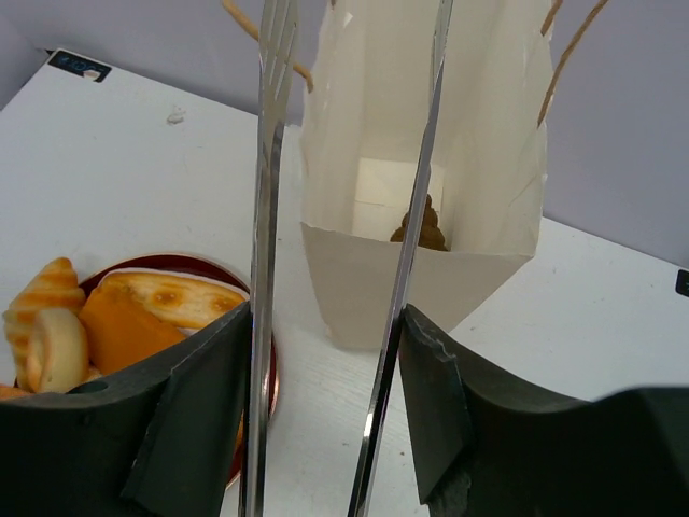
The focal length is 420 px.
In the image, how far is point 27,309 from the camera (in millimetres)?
443

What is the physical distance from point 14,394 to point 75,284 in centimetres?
14.3

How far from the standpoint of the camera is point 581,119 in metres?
0.413

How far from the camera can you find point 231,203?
1.908 ft

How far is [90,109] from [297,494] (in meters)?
0.634

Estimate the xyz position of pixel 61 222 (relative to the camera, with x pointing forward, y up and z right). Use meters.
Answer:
(0.580, 0.059, -0.393)

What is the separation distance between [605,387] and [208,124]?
634 millimetres

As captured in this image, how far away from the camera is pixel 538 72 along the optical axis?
281 mm

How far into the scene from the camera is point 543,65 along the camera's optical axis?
276mm

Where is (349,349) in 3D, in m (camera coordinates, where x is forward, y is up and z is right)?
(0.502, -0.101, 0.005)

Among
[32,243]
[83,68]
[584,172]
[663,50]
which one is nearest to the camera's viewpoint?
[663,50]

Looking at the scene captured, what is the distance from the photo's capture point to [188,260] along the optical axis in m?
0.521

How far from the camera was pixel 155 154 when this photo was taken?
2.024 ft

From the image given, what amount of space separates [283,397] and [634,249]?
479 mm

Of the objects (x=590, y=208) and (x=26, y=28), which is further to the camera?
(x=26, y=28)

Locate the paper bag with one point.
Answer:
(409, 285)

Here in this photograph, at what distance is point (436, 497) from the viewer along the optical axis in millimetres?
90

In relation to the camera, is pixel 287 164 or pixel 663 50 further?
pixel 287 164
